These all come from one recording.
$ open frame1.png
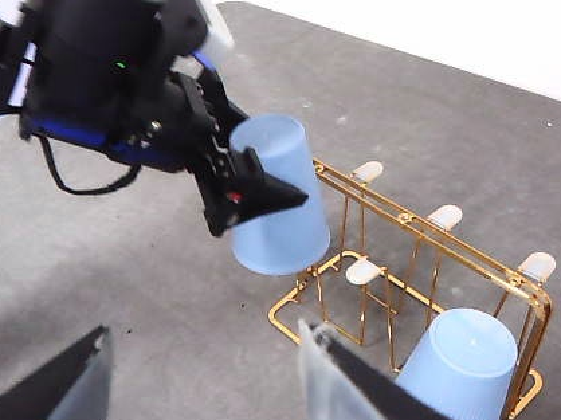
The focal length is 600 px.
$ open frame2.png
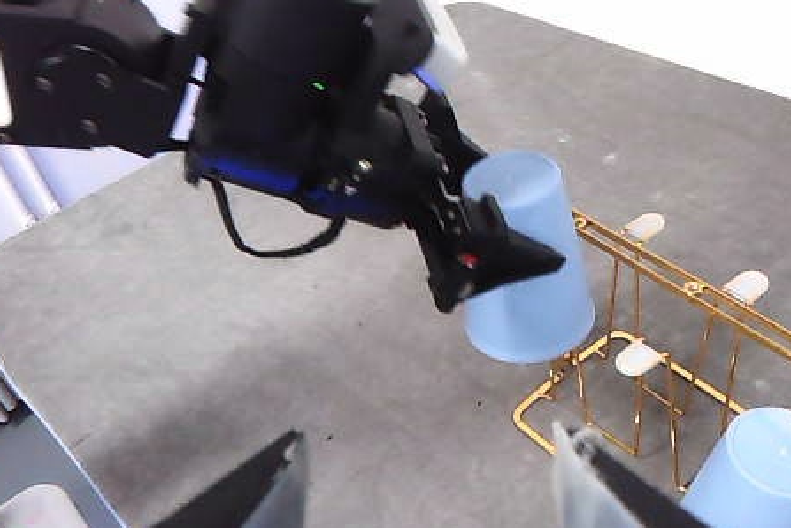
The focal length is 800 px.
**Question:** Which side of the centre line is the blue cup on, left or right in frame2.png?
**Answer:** right

